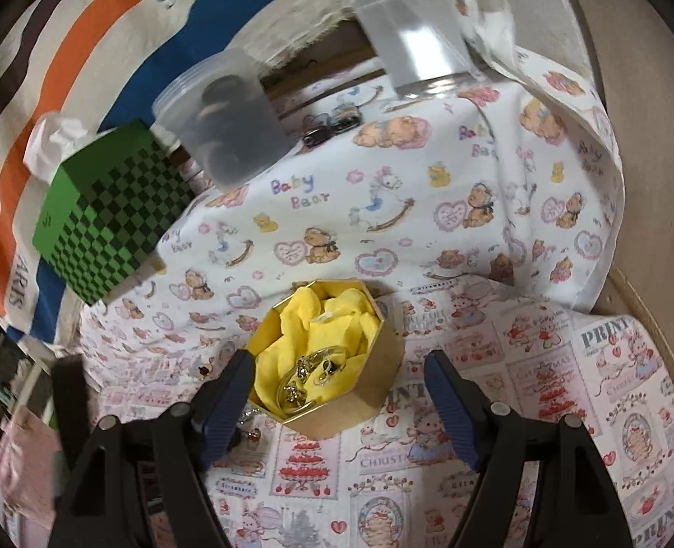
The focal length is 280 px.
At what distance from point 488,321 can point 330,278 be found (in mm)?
135

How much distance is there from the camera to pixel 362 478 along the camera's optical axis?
0.443 feet

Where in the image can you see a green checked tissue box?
(103, 233)

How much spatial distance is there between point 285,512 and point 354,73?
14.50 inches

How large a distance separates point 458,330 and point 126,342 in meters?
0.45

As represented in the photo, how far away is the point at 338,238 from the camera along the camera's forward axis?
0.21 m

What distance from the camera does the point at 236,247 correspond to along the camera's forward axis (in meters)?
0.22

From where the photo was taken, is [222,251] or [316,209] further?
[222,251]

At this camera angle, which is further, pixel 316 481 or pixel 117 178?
pixel 117 178

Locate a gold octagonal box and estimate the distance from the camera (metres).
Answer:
(379, 373), 0.164 metres

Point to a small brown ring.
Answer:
(202, 372)

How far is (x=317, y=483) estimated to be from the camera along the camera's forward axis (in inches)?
5.64

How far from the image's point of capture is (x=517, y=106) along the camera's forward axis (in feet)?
0.41

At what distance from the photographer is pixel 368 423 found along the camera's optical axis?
16.3 cm

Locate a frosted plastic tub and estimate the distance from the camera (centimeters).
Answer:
(225, 120), 17.1 centimeters

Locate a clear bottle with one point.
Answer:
[414,38]

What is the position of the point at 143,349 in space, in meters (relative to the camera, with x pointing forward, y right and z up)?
(0.344, -0.303, -0.116)

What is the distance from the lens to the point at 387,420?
6.18 inches

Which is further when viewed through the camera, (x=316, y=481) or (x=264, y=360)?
(x=264, y=360)

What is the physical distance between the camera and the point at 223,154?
188 mm

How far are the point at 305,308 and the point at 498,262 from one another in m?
0.18

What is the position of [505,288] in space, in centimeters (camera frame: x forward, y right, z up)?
(19.5, 13.8, -1.1)
